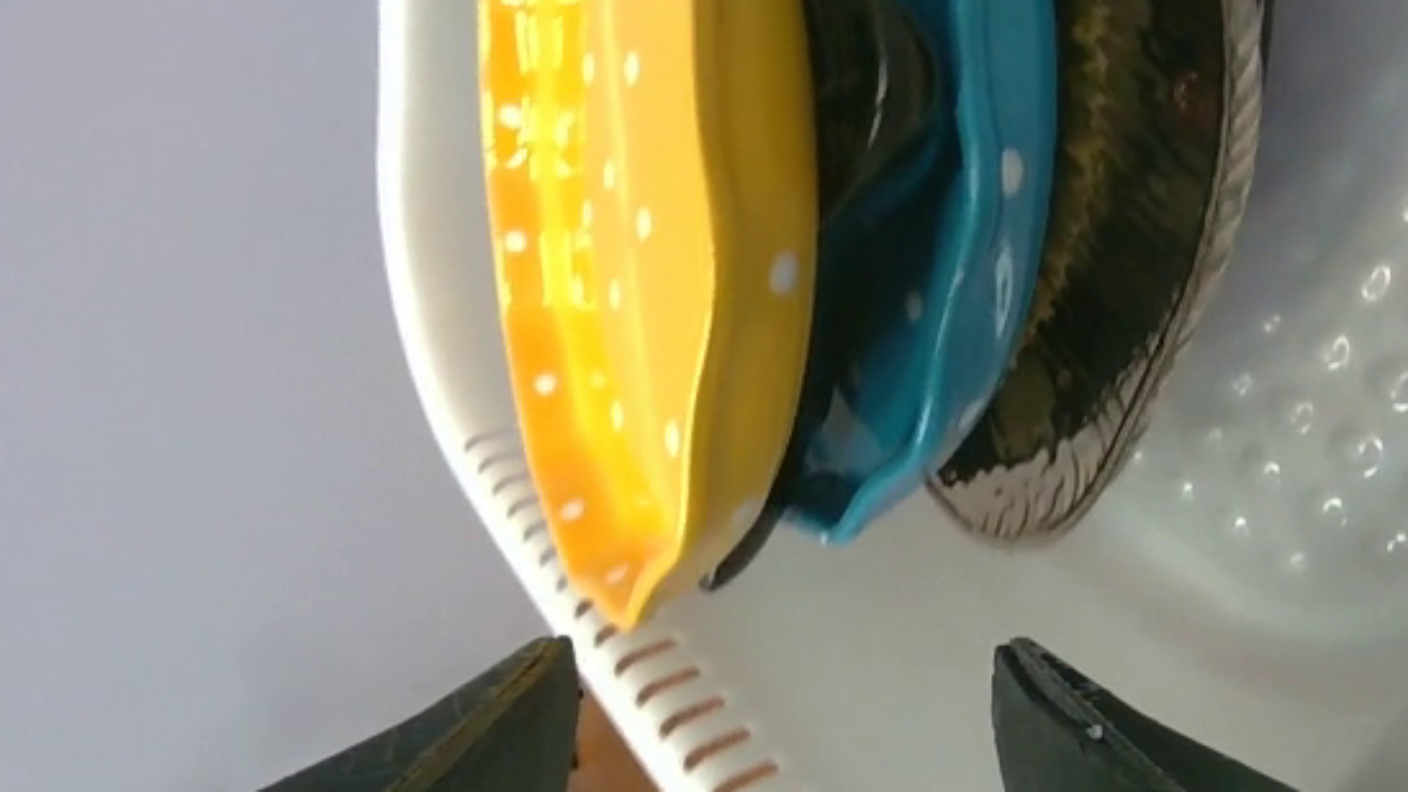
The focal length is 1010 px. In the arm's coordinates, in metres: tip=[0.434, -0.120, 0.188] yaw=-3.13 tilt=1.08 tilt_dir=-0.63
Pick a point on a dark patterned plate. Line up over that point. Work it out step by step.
Dark patterned plate: at (1144, 214)
Where the gripper would land: (1375, 487)
Offset right in the picture ≈ -0.021 m
Offset up in the picture ≈ 0.061 m
Picture right, in the arm's axes = (cos(yaw), sin(yaw)) = (cos(-3.13), sin(-3.13)) = (-1.000, -0.012)
Picture up, in the arm's axes = (-sin(yaw), cos(yaw)) = (0.012, -1.000)
Move = offset right · picture right + offset up · picture up = -0.021 · (-1.000, -0.012) + 0.061 · (0.012, -1.000) = (0.022, -0.061) m
Goal = tip + move = (0.434, -0.120) + (0.022, -0.061) = (0.456, -0.181) m
Distance to move = √(0.022² + (-0.061)²) = 0.065 m
Already lined up (within 0.02 m)? 0.065 ≥ 0.02, so no
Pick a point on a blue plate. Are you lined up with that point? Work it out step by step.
Blue plate: at (951, 214)
Where the gripper would land: (1375, 487)
Offset right in the picture ≈ -0.023 m
Offset up in the picture ≈ 0.062 m
Picture right, in the arm's axes = (cos(yaw), sin(yaw)) = (cos(-3.13), sin(-3.13)) = (-1.000, -0.012)
Picture up, in the arm's axes = (-sin(yaw), cos(yaw)) = (0.012, -1.000)
Move = offset right · picture right + offset up · picture up = -0.023 · (-1.000, -0.012) + 0.062 · (0.012, -1.000) = (0.024, -0.062) m
Goal = tip + move = (0.434, -0.120) + (0.024, -0.062) = (0.458, -0.182) m
Distance to move = √(0.024² + (-0.062)²) = 0.066 m
Lined up (within 0.02 m)? 0.066 ≥ 0.02, so no
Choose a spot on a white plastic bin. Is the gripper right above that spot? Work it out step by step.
White plastic bin: at (792, 752)
Where the gripper would land: (1375, 487)
Offset right in the picture ≈ -0.060 m
Offset up in the picture ≈ -0.059 m
Picture right, in the arm's axes = (cos(yaw), sin(yaw)) = (cos(-3.13), sin(-3.13)) = (-1.000, -0.012)
Picture up, in the arm's axes = (-sin(yaw), cos(yaw)) = (0.012, -1.000)
Move = offset right · picture right + offset up · picture up = -0.060 · (-1.000, -0.012) + (-0.059) · (0.012, -1.000) = (0.059, 0.060) m
Goal = tip + move = (0.434, -0.120) + (0.059, 0.060) = (0.493, -0.060) m
Distance to move = √(0.059² + 0.060²) = 0.084 m
Lined up (within 0.02 m)? 0.084 ≥ 0.02, so no
